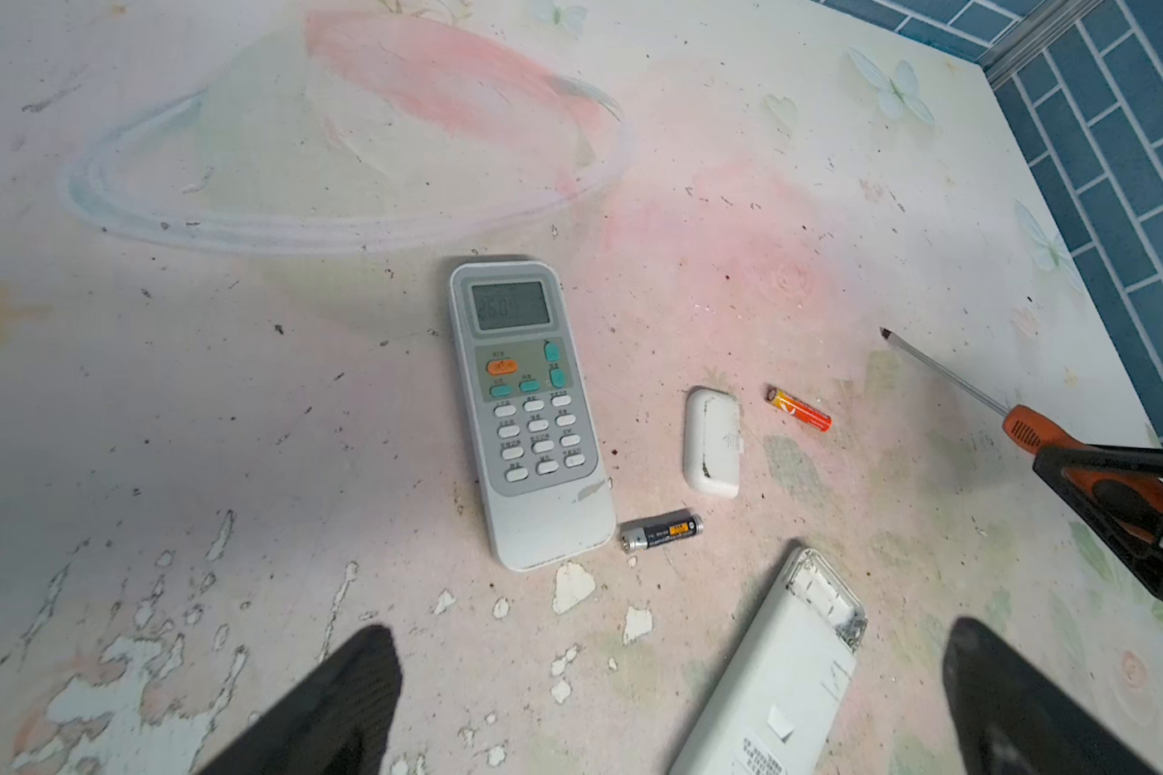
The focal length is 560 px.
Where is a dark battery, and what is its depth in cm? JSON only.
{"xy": [662, 531], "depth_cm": 27.5}
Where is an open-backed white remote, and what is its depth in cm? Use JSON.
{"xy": [779, 676], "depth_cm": 26.8}
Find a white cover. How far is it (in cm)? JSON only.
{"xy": [712, 441], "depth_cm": 30.6}
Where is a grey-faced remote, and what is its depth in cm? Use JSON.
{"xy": [531, 416], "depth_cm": 25.8}
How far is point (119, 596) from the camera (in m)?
0.187
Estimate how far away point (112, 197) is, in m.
0.230
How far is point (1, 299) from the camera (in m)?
0.202
